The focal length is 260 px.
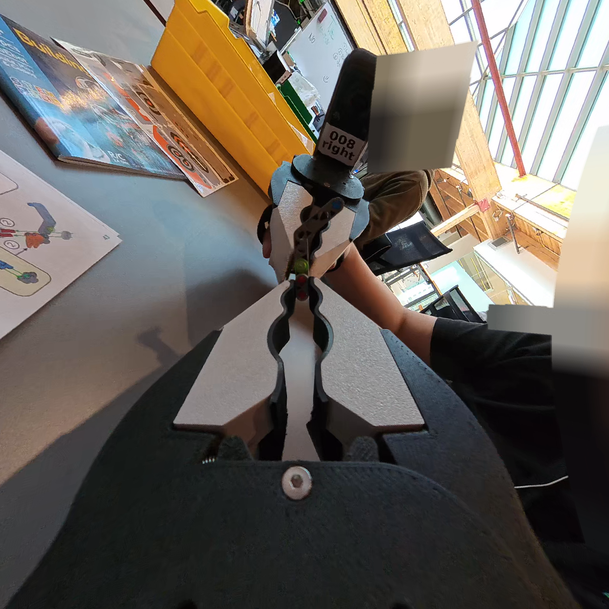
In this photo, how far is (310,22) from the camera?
272.9 cm

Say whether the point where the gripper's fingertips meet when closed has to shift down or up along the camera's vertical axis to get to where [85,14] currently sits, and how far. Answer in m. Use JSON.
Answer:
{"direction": "up", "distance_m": 0.308}

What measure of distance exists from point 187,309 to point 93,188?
10.4cm

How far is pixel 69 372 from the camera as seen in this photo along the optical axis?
0.118m

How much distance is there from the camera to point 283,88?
133.9 centimetres

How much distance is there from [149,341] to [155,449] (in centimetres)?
11.3

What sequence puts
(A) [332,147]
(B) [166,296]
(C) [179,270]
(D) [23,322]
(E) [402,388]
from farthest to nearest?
(A) [332,147] > (C) [179,270] > (B) [166,296] > (D) [23,322] > (E) [402,388]

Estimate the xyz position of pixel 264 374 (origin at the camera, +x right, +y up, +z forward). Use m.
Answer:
(-0.012, -0.021, 0.078)

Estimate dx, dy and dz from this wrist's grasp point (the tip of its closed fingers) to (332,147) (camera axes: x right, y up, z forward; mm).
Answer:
(27, 134, 89)

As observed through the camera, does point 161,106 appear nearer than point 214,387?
No

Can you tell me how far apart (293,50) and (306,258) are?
393.7 centimetres

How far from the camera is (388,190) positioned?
3.795ft

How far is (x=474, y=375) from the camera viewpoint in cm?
38.6

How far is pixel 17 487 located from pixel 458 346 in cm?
46.1

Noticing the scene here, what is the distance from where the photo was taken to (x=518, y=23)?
15.383 ft

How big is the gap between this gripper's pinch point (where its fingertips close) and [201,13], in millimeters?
394

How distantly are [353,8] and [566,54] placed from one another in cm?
372.5

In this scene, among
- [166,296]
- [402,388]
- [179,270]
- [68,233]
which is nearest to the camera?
[402,388]

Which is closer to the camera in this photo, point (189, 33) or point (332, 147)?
point (332, 147)

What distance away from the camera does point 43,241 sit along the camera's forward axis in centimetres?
13.5

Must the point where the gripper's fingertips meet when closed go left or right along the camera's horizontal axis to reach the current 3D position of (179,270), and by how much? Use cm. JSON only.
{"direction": "left", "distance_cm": 9.9}

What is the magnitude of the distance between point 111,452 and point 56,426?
0.249 feet

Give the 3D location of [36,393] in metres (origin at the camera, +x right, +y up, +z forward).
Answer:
(-0.111, -0.037, 0.106)

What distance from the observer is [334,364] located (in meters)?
0.081

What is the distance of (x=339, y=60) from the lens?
290.5 centimetres

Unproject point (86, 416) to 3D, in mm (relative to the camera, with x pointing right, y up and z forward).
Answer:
(-98, -50, 115)

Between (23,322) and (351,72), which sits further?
(351,72)
